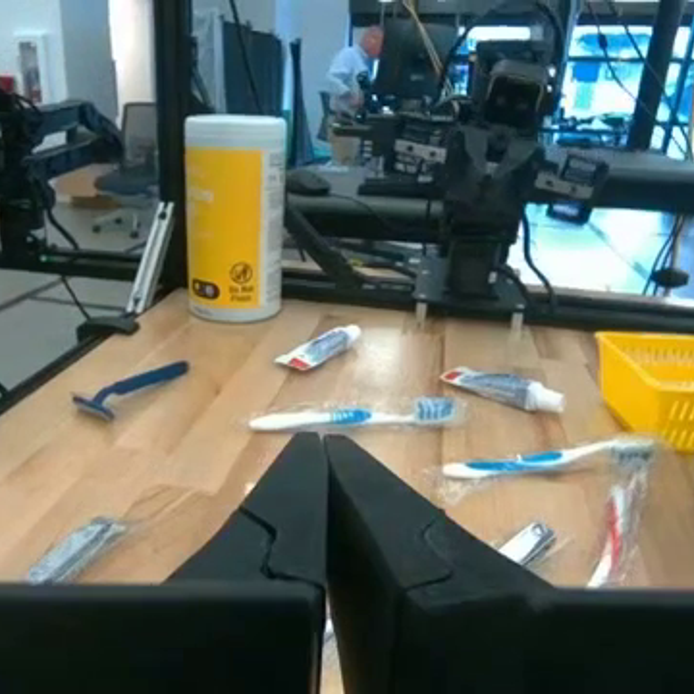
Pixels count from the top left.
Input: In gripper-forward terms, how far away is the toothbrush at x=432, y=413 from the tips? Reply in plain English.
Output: The approach-axis offset between the TCP and the toothbrush at x=432, y=413 is 340 mm.
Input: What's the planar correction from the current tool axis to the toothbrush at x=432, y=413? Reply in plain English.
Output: Aligning the claw with the toothbrush at x=432, y=413 in gripper coordinates takes 114 mm to the right and 159 mm down.
